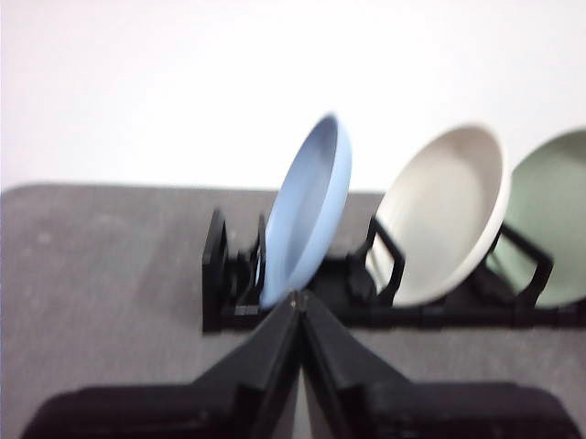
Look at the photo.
What's the forward offset of the yellow plate at 446,213 from the fingertips along the tool axis?
Options: 32.1 centimetres | 14.9 centimetres
=> 32.1 centimetres
Camera view: the yellow plate at 446,213 left or right of the gripper?
Options: right | left
=> right
In gripper-forward terms, how far away is the blue plate at 309,210 from the tips?
Options: 62.7 centimetres | 113.7 centimetres | 34.6 centimetres | 206.0 centimetres
=> 34.6 centimetres
